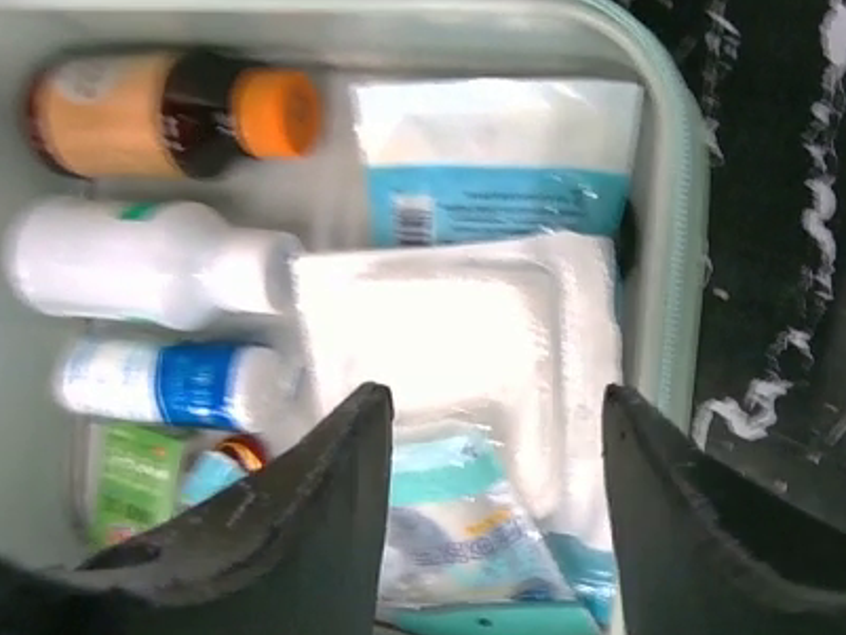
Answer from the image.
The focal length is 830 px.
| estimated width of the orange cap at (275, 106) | 1.1 in. |
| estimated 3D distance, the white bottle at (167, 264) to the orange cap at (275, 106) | 2.6 in. |
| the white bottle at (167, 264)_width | 1.6 in. |
